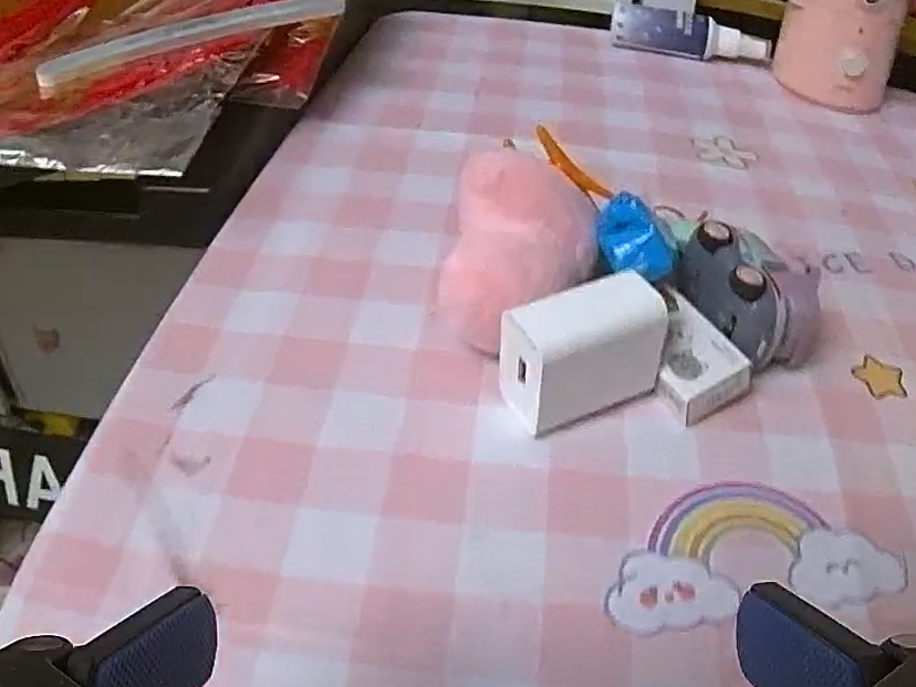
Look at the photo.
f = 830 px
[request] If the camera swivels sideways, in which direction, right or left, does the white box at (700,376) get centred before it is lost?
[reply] right
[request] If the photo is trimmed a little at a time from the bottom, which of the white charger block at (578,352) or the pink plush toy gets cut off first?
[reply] the white charger block
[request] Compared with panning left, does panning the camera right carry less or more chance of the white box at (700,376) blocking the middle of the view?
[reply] more
